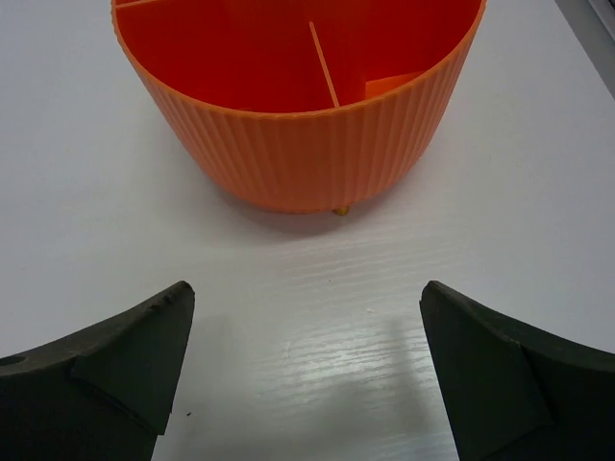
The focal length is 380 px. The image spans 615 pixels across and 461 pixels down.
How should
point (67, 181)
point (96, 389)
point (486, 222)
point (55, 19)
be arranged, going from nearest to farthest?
1. point (96, 389)
2. point (486, 222)
3. point (67, 181)
4. point (55, 19)

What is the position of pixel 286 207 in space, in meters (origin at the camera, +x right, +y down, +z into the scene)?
(-0.012, -0.012, 0.186)

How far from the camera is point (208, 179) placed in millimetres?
223

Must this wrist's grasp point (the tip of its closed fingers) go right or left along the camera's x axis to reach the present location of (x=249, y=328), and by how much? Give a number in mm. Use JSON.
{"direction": "left", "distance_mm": 29}

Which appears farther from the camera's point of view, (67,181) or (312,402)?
(67,181)

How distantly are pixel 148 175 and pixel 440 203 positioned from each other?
17.2 cm

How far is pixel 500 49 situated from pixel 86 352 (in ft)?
0.932

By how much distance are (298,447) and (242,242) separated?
0.103m

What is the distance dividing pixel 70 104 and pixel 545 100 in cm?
31.0

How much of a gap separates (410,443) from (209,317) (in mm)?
110

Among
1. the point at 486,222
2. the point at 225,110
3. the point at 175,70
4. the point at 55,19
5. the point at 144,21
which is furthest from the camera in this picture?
the point at 55,19

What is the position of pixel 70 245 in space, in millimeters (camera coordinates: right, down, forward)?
(-137, 7, 212)

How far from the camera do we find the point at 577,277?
18.7cm

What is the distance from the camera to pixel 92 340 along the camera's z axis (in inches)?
3.48

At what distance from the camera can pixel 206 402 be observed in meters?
0.174

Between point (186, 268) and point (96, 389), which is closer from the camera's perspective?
point (96, 389)

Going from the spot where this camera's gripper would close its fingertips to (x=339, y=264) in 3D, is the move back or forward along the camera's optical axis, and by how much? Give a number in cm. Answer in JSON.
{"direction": "forward", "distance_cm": 4.9}

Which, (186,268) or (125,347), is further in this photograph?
(186,268)

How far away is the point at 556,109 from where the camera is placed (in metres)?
0.228

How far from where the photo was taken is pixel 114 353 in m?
0.089

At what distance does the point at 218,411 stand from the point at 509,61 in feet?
0.883

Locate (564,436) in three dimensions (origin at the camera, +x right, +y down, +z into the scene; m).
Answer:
(0.045, 0.036, 0.067)

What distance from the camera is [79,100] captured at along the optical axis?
0.841ft

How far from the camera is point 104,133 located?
9.57 inches

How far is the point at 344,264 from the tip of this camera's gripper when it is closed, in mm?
52

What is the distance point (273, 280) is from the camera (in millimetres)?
196

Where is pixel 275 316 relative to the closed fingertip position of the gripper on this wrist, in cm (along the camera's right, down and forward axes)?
(-1.6, 1.8, 4.0)
